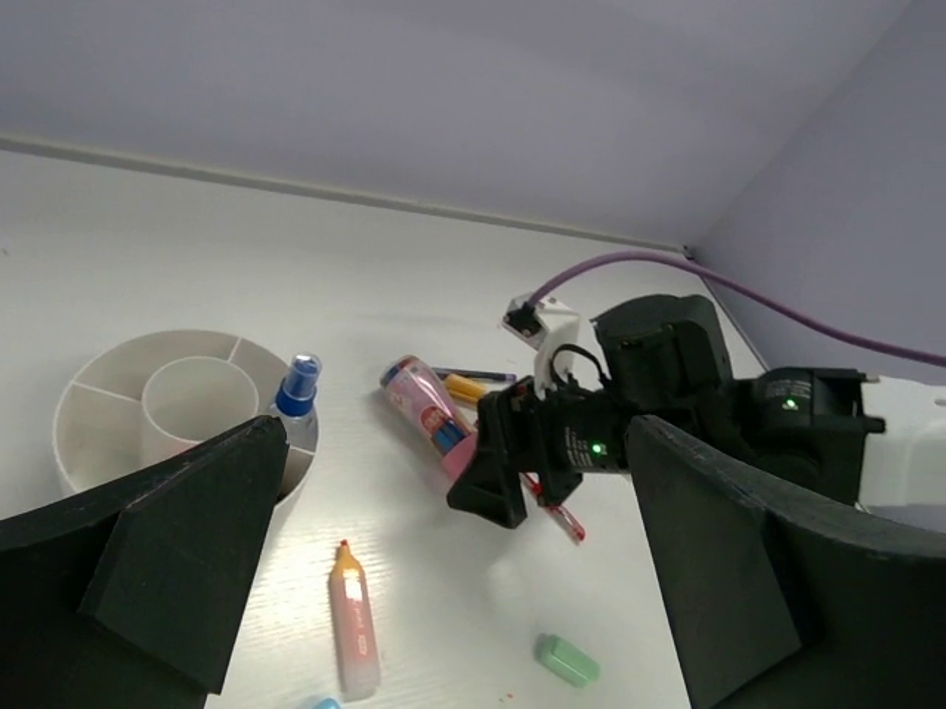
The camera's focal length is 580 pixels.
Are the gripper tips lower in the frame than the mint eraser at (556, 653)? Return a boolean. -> False
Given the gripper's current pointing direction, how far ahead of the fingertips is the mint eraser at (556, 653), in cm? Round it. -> Approx. 2 cm
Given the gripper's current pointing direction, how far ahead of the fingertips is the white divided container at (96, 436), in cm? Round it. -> Approx. 11 cm
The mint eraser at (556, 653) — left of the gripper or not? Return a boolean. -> False
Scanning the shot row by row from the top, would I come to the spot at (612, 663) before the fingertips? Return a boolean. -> False
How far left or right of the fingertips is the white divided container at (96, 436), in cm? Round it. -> 23 cm to the left
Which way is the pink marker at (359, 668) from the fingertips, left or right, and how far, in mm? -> 71 mm to the left
